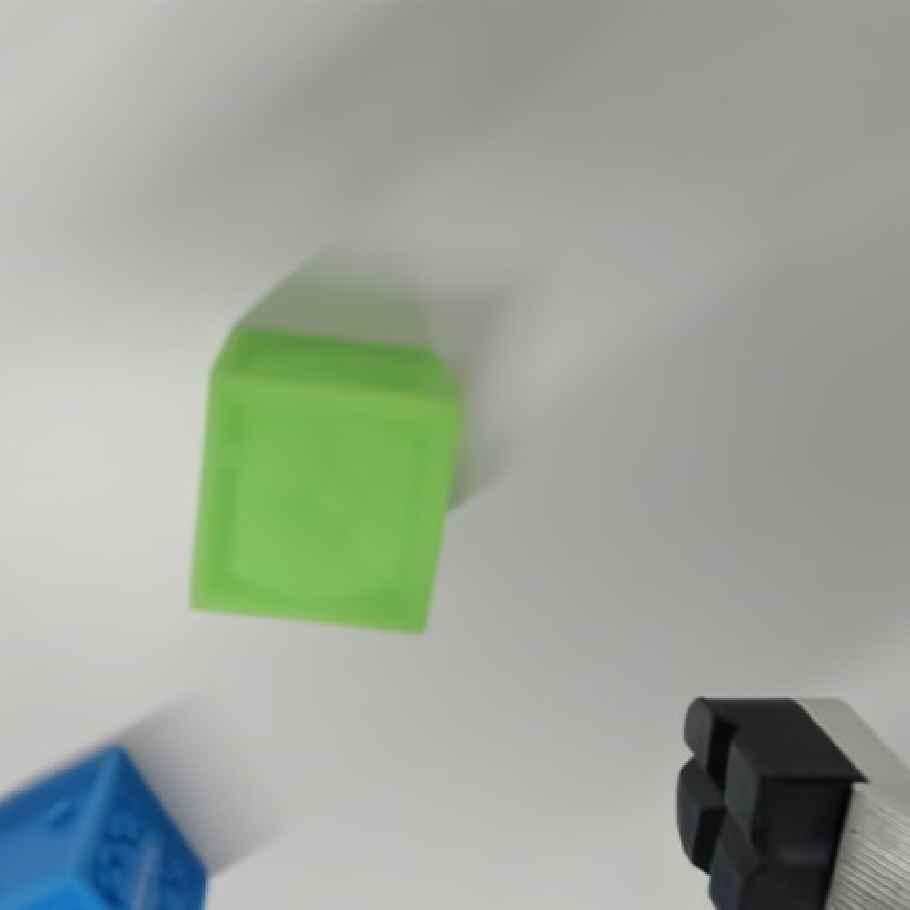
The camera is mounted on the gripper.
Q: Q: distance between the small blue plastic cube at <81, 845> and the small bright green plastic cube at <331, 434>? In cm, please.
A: My estimate is 12.8 cm.
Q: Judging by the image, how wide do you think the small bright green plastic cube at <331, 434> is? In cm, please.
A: It measures about 5.2 cm.
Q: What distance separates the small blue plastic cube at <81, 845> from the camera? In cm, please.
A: Approximately 24.5 cm.
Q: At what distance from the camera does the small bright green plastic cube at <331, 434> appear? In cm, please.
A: Roughly 20.1 cm from the viewpoint.
